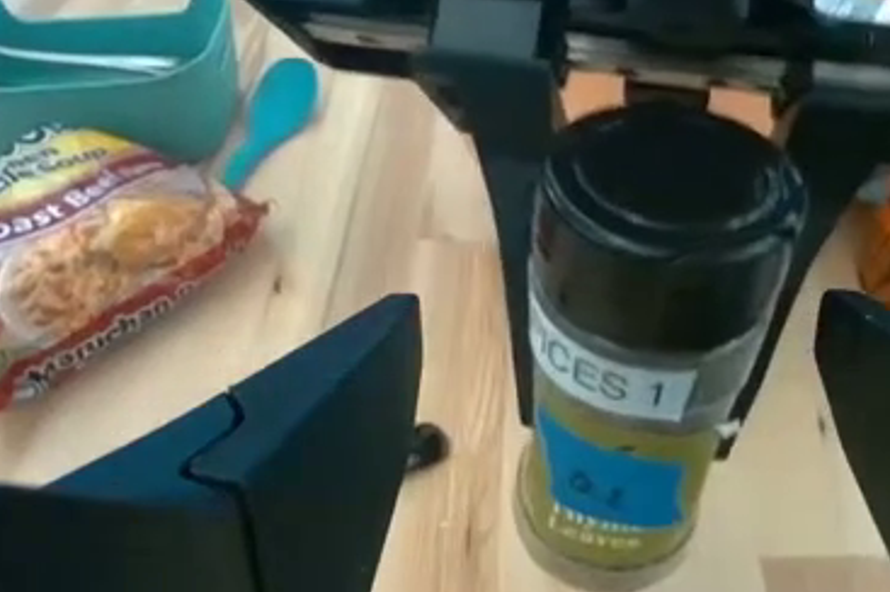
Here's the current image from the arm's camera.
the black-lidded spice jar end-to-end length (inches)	3.7
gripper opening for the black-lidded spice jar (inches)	1.6
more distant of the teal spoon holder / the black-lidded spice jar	teal spoon holder
